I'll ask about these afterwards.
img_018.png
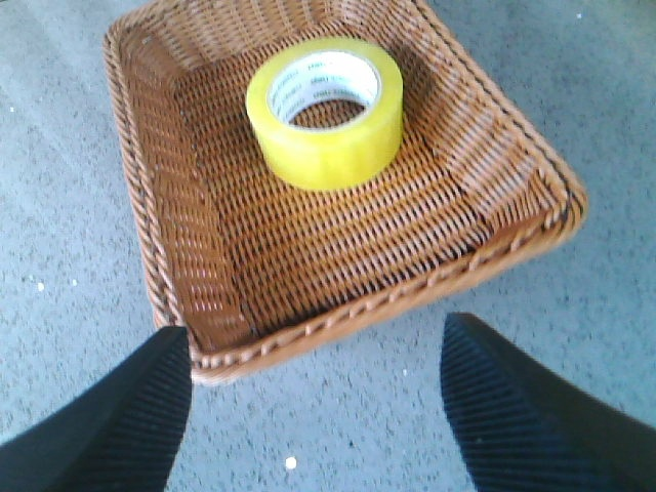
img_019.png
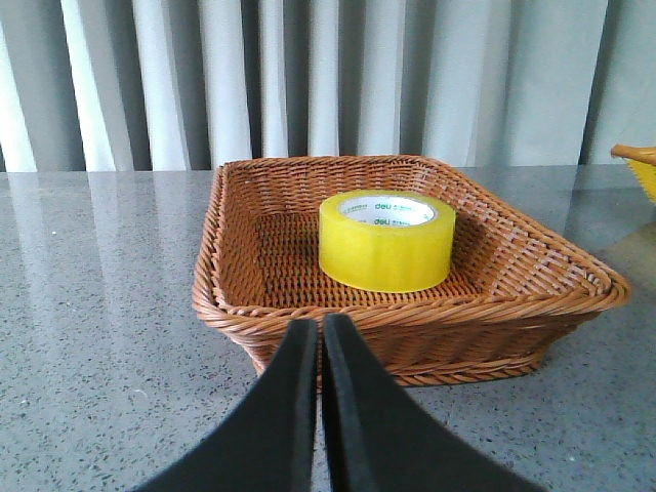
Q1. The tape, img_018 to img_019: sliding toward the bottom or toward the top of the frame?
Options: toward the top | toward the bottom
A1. toward the bottom

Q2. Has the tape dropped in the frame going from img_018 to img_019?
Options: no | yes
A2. yes

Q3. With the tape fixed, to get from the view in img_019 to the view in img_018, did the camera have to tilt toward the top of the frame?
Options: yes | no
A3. no

